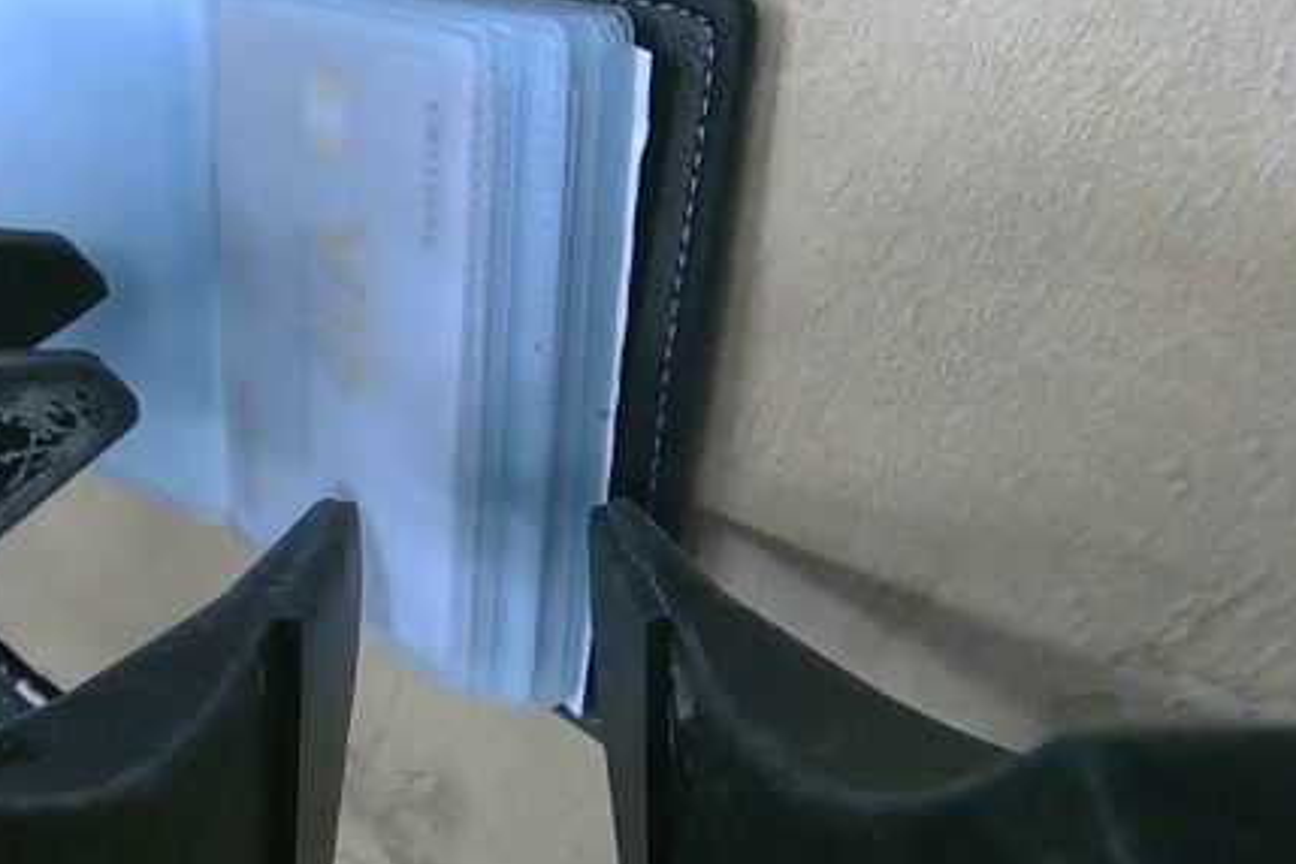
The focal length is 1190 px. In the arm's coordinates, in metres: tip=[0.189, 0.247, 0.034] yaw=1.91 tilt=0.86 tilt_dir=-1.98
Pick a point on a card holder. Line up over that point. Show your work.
Card holder: pixel (155, 101)
Going straight down, the gripper lands at: (519, 498)
Error right in the picture ≈ -0.072 m
Error up in the picture ≈ 0.046 m
Picture right, in the arm's axes = (cos(yaw), sin(yaw)) = (cos(1.91), sin(1.91)) = (-0.333, 0.943)
Picture up, in the arm's axes = (-sin(yaw), cos(yaw)) = (-0.943, -0.333)
Move = error right * picture right + error up * picture up = -0.072 * (-0.333, 0.943) + 0.046 * (-0.943, -0.333) = (-0.019, -0.083) m
Goal = tip + move = (0.189, 0.247) + (-0.019, -0.083) = (0.170, 0.164) m
Distance to move = sqrt((-0.019)^2 + (-0.083)^2) = 0.085 m
Already lined up (within 0.02 m)? 0.085 >= 0.02, so no
